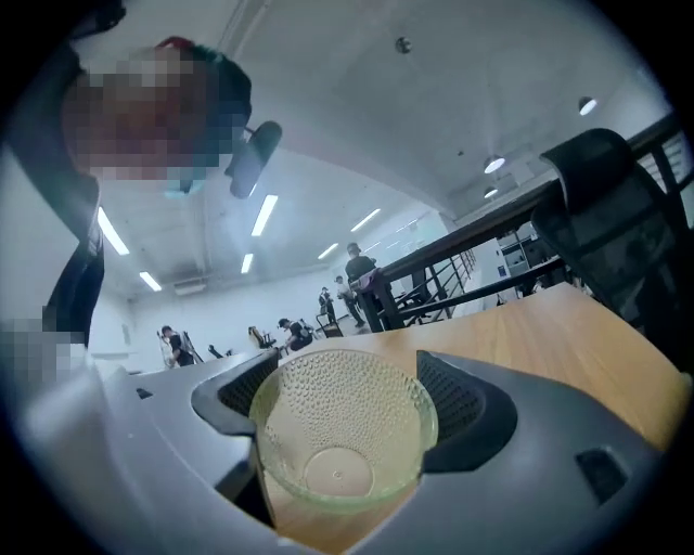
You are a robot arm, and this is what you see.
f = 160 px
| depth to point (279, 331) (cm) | 541 |
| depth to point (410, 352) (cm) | 41 |
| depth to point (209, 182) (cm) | 215 |
